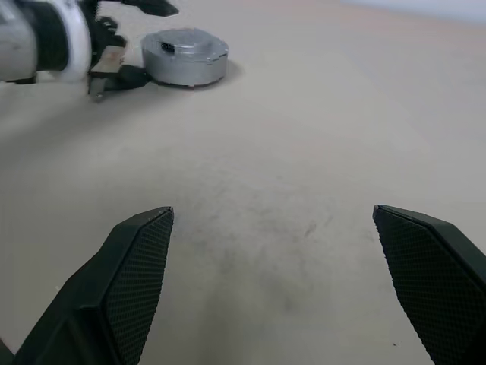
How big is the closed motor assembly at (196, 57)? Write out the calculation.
Real size: about 8.6 cm
Endpoints: (143, 57), (227, 57)
Apparent size = 227 - 143 = 84 px
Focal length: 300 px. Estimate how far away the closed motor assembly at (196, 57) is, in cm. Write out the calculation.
Distance = focal length * real size / apparent size = 300 * 8.6 / 84 = 30.7 cm
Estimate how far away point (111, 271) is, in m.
0.063
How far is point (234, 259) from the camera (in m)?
0.158
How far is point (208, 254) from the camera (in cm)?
16.2
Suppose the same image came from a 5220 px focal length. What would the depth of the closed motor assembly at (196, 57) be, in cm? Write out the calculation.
Distance = focal length * real size / apparent size = 5220 * 8.6 / 84 = 534.4 cm
